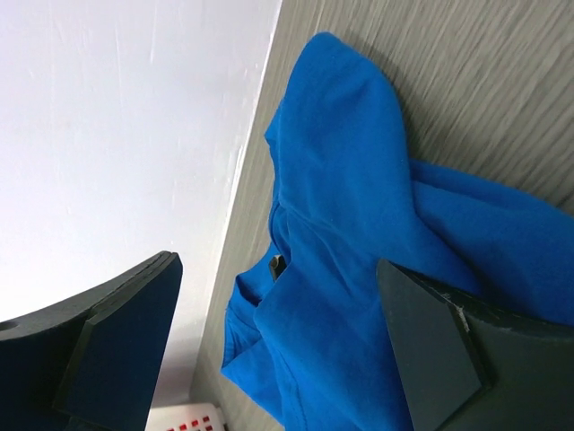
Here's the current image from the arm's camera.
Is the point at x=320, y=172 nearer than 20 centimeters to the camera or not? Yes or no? Yes.
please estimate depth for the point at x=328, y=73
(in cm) Close to 15.1 centimeters.
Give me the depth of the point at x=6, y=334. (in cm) It's about 6.3 centimeters away.
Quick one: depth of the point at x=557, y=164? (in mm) Roughly 93 millimeters from the viewpoint.
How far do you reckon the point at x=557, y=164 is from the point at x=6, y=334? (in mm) The distance is about 132 millimeters.
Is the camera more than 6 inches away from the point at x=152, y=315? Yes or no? No.
